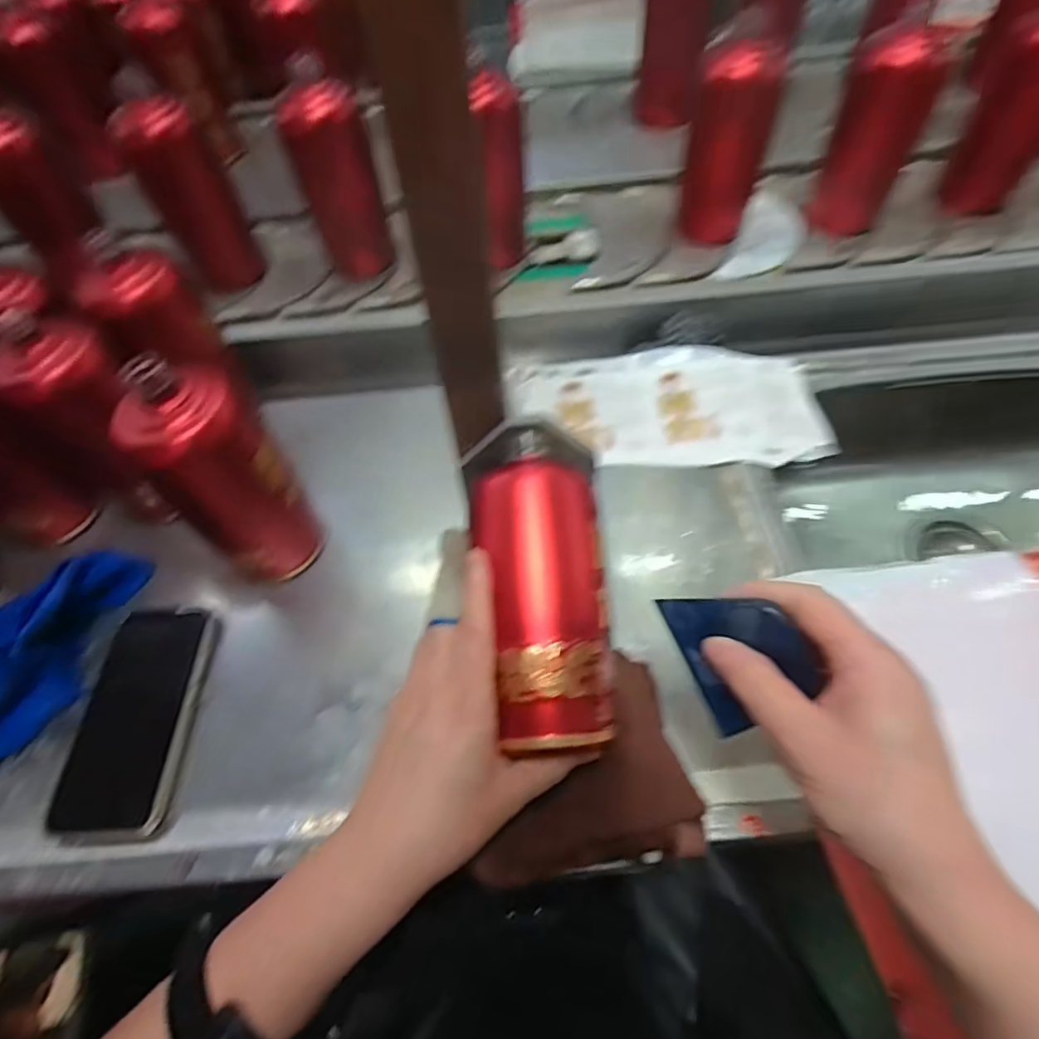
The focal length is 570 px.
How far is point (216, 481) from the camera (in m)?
0.370
